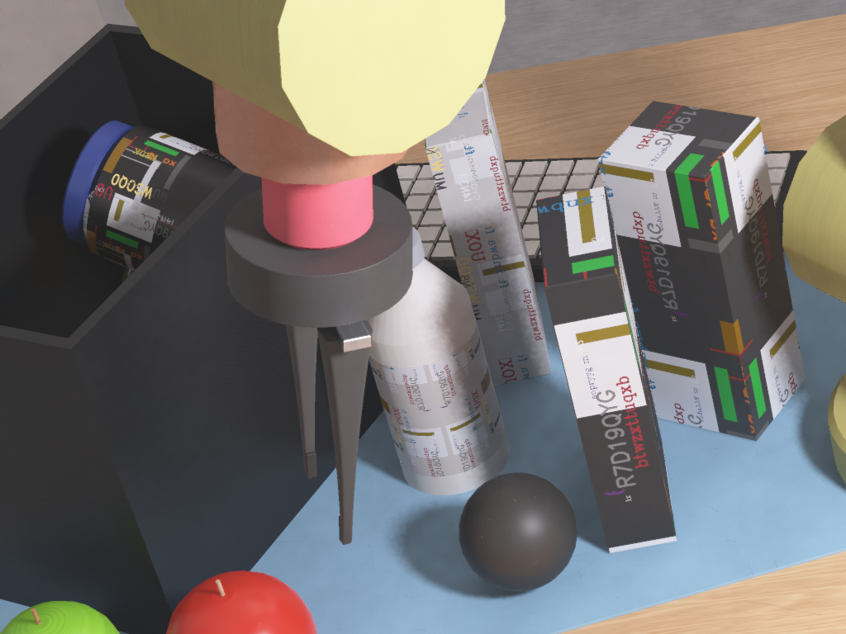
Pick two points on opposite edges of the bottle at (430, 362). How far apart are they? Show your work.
True span ~ 6.6 cm
Edge pixels: (374, 377), (483, 348)
Span in the image = sqrt((483 - 374)**2 + (377 - 348)**2) = 113 px
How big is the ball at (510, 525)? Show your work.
True span ~ 6.6 cm
Edge pixels: (473, 493), (562, 570)
Span in the image = sqrt((562 - 473)**2 + (570 - 493)**2) = 118 px
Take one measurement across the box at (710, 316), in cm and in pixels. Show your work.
True span ~ 20.2 cm
Edge pixels: (672, 104), (731, 434)
Span in the image = sqrt((731 - 672)**2 + (434 - 104)**2) = 335 px
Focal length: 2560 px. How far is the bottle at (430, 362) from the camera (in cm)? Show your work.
Depth = focal length * true span / span in the image = 2560 * 6.6 / 113 = 149.5 cm
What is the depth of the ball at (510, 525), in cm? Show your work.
Depth = focal length * true span / span in the image = 2560 * 6.6 / 118 = 143.2 cm
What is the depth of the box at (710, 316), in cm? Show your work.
Depth = focal length * true span / span in the image = 2560 * 20.2 / 335 = 154.4 cm
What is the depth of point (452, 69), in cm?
102.0
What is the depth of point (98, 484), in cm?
141.8
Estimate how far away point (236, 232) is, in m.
1.097
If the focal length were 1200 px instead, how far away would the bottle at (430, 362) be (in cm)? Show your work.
Depth = focal length * true span / span in the image = 1200 * 6.6 / 113 = 70.1 cm
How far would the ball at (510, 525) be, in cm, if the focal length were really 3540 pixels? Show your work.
Depth = focal length * true span / span in the image = 3540 * 6.6 / 118 = 198.0 cm
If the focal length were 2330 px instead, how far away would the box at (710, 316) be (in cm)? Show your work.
Depth = focal length * true span / span in the image = 2330 * 20.2 / 335 = 140.5 cm
